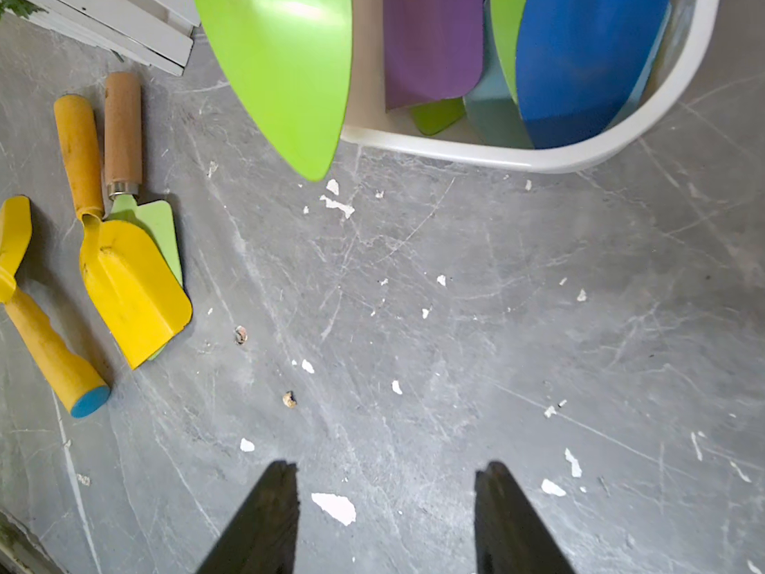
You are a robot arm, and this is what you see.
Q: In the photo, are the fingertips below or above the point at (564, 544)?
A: Above
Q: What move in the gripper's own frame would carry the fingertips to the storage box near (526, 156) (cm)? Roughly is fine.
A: Right by 5 centimeters, then up by 3 centimeters, then forward by 9 centimeters
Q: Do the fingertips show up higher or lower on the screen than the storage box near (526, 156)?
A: Lower
